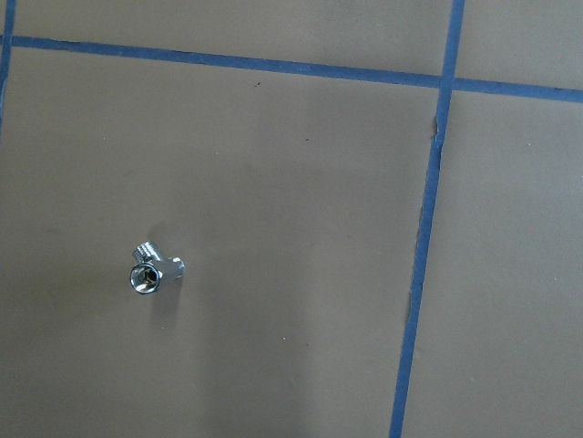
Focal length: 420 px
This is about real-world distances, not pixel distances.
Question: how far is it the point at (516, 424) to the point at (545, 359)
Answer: 6.1 cm.

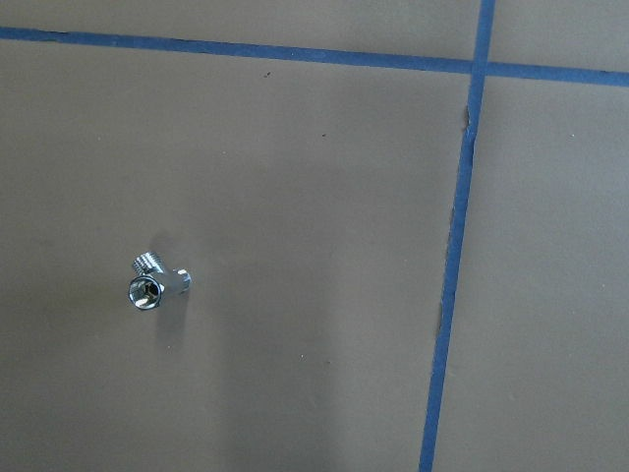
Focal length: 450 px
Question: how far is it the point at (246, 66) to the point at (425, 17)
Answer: 14.1 cm.

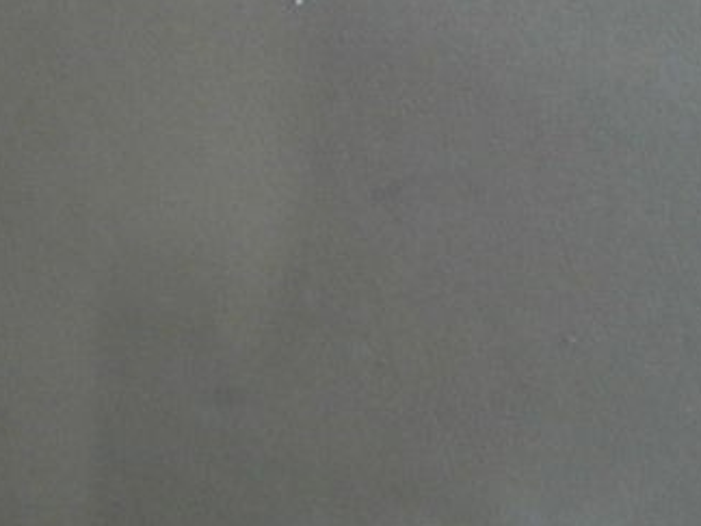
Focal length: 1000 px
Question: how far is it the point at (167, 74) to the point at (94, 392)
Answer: 6.0 cm.

